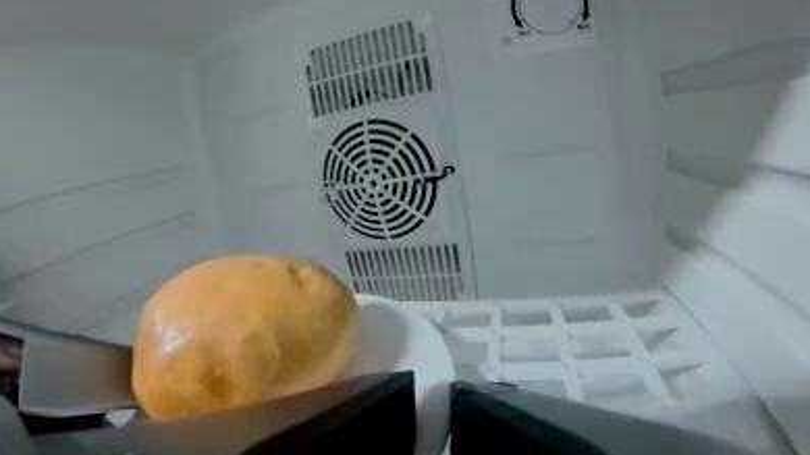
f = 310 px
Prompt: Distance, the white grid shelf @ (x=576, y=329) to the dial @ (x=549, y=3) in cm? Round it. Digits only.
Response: 18

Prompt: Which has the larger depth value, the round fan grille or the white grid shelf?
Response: round fan grille

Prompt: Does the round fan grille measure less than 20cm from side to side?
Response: yes

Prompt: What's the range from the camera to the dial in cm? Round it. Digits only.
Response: 15

